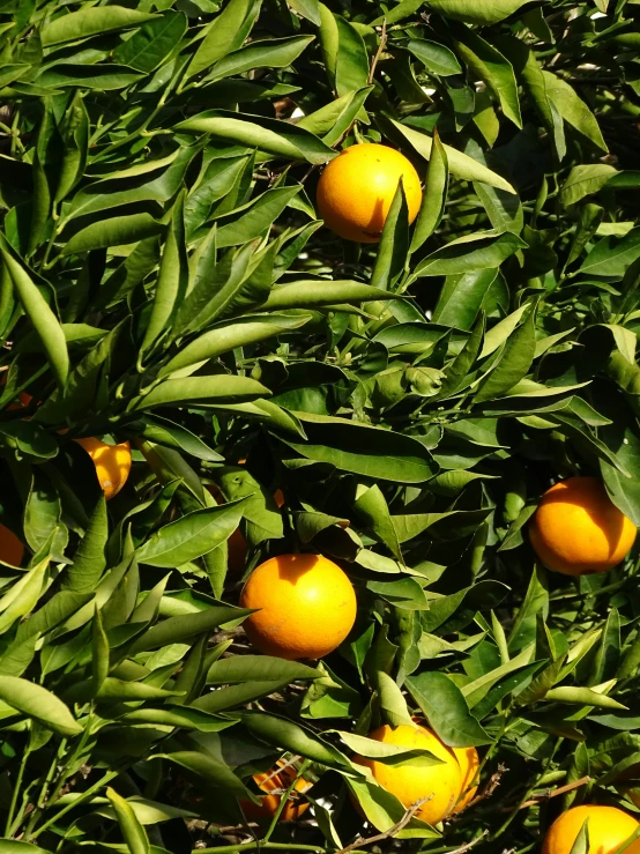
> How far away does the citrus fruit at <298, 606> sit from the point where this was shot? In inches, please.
I'd say 42.5 inches.
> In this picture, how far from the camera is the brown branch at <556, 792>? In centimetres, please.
About 119.3 centimetres.
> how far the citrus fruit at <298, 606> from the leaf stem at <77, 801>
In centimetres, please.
I'd say 20.4 centimetres.
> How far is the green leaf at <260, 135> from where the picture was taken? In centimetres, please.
Looks like 108.5 centimetres.
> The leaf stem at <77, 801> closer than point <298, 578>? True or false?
true
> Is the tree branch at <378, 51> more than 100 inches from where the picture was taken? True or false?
false
